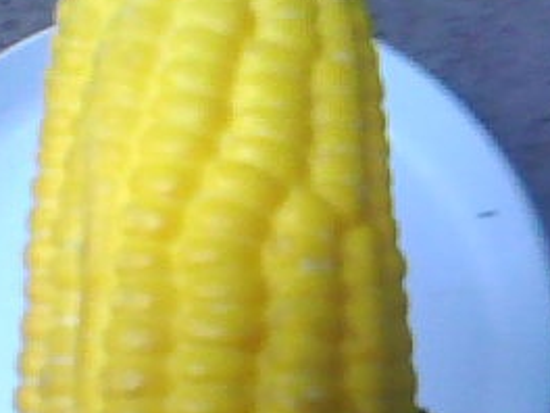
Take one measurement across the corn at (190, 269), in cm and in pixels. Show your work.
Physical span ~ 3.8 cm
Opposite edges: (31, 272), (403, 266)
Span in the image = sqrt((403 - 31)**2 + (272 - 266)**2) = 372 px
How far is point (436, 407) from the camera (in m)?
0.256
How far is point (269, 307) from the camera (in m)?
0.092
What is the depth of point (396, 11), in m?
0.302
